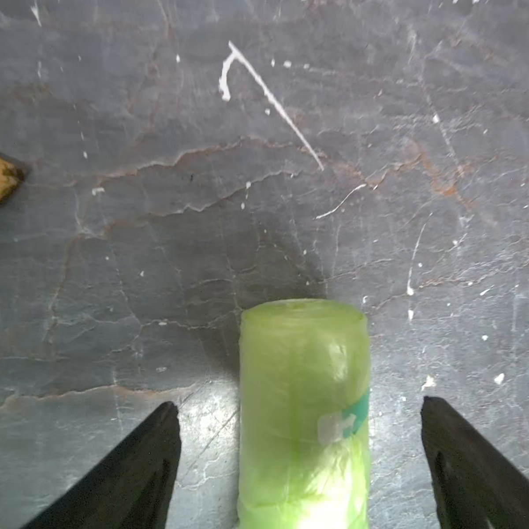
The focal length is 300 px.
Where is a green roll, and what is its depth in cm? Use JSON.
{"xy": [304, 355], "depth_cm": 10.0}
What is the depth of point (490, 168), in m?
0.184
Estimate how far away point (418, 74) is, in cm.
17.0
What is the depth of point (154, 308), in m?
0.131
